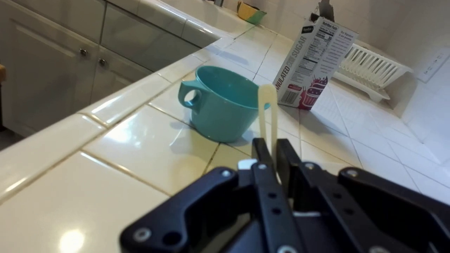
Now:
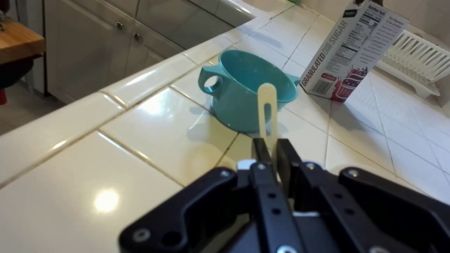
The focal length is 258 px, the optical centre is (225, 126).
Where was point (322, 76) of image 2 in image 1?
[289, 86]
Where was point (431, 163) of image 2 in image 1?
[392, 159]
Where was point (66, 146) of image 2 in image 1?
[49, 168]
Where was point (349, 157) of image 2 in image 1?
[323, 158]
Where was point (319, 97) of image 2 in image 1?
[288, 107]
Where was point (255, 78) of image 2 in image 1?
[230, 91]
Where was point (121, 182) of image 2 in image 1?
[111, 199]
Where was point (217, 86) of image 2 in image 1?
[196, 100]
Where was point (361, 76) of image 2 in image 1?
[323, 85]
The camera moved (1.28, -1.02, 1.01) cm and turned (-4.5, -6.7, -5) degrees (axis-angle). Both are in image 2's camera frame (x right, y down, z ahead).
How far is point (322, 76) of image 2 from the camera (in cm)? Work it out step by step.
Match in image 1: (289, 86)
Lens distortion: small
Without the rotation = (289, 86) rotated by (4.5, 6.7, 5) degrees = (328, 70)
Parallax in x = 328 - 322 = 6 px, too small to triangulate
Depth by eye: about 44.6 cm
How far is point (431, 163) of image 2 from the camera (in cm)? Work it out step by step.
Match in image 1: (392, 159)
Lens distortion: small
Without the rotation = (392, 159) rotated by (4.5, 6.7, 5) degrees = (434, 157)
Parallax in y = 157 - 163 = -6 px, too small to triangulate
Depth by eye: about 46.3 cm
